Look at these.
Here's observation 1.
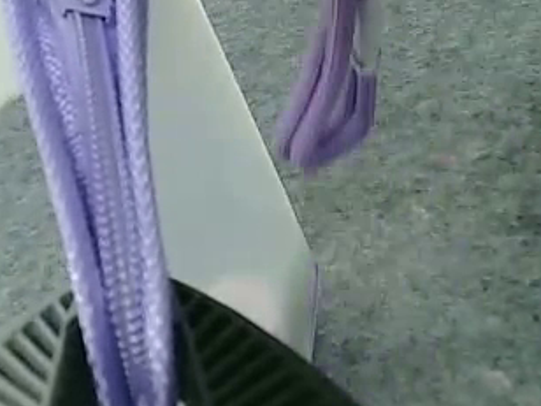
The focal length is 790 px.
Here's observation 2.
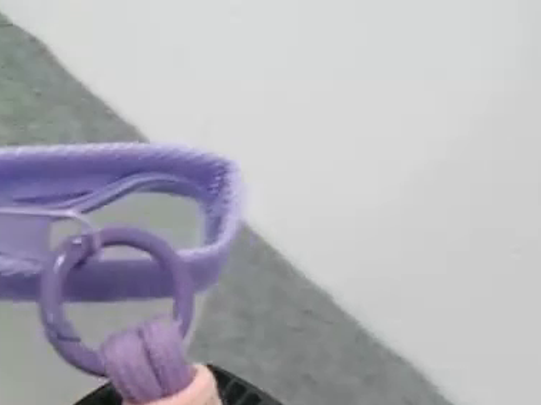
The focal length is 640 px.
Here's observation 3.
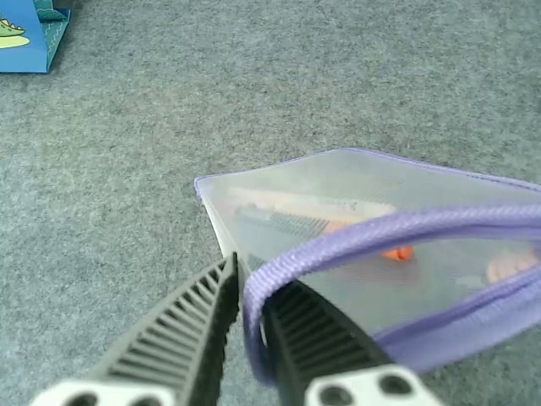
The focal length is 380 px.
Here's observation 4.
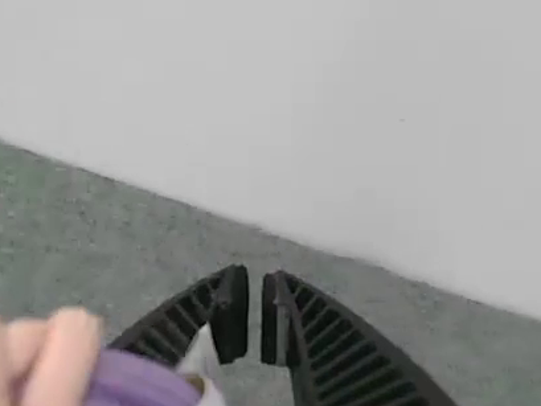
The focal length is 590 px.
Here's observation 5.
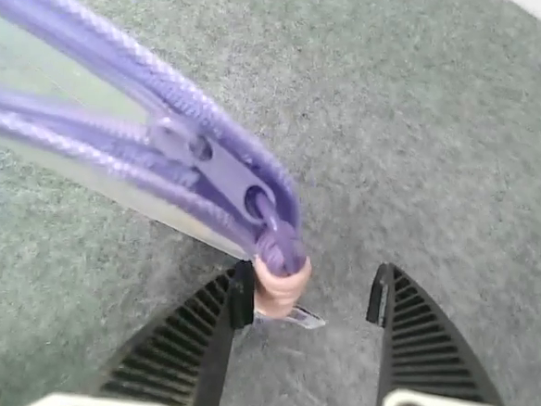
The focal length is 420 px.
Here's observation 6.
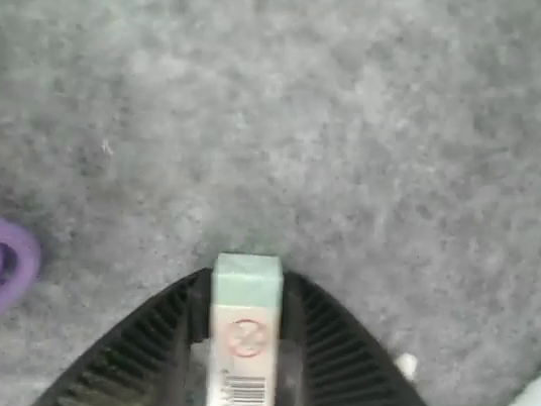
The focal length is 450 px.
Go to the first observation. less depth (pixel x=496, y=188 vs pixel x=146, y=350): pixel x=146, y=350
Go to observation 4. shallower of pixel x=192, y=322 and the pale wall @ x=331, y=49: pixel x=192, y=322
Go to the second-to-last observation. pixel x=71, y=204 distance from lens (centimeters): 29.3
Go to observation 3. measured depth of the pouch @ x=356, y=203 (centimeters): 26.6
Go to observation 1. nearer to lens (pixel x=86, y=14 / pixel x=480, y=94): pixel x=86, y=14
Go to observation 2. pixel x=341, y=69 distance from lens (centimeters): 46.6
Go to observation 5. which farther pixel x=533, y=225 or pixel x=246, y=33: pixel x=246, y=33
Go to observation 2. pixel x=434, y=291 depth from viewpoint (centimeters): 49.6
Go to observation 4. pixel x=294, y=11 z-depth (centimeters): 38.3
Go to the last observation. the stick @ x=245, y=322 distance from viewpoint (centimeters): 10.9
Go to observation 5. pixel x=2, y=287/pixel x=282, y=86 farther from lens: pixel x=282, y=86
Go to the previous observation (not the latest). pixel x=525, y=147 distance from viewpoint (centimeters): 32.1
